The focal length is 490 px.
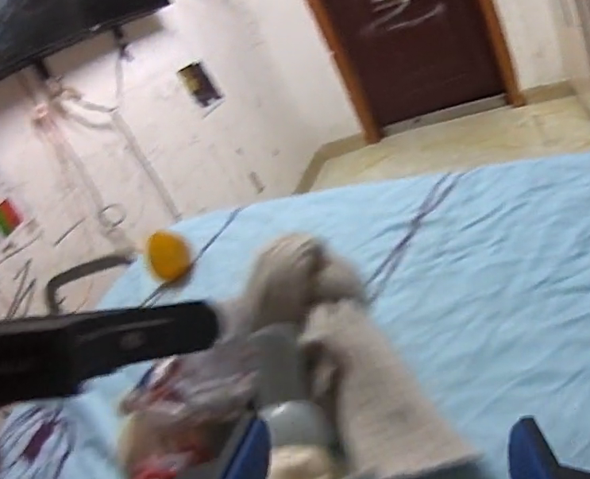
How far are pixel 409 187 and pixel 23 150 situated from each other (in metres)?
1.135

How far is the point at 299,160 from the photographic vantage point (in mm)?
2638

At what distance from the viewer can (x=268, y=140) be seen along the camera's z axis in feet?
7.702

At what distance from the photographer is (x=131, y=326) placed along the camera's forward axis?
0.154 m

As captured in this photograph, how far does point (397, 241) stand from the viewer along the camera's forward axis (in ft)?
0.970

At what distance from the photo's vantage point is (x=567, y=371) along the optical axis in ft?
0.530

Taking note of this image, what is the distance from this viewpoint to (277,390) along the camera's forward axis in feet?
0.580

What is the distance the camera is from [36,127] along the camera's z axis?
3.865 feet

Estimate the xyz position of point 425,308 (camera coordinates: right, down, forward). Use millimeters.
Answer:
(63, 33, 232)

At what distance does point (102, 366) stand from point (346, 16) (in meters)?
2.656

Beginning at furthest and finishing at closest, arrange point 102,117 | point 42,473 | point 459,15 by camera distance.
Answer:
point 459,15 > point 102,117 > point 42,473

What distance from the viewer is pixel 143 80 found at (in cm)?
162.1

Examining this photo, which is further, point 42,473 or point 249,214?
point 249,214

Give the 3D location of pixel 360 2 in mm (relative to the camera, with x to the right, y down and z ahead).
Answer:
(298, -1286, 2412)

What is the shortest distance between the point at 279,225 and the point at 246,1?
247.4 cm

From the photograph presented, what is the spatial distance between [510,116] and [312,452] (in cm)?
249.8

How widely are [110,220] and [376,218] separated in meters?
1.192

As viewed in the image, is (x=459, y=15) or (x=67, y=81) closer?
(x=67, y=81)

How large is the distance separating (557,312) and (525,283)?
28 millimetres

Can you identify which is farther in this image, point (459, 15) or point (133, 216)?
point (459, 15)

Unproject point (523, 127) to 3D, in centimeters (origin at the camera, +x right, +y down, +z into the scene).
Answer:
(106.0, -56.7, 211.7)

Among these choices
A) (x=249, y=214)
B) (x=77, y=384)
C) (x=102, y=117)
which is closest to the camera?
(x=77, y=384)

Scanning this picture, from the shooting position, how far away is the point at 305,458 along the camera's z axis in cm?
15.0
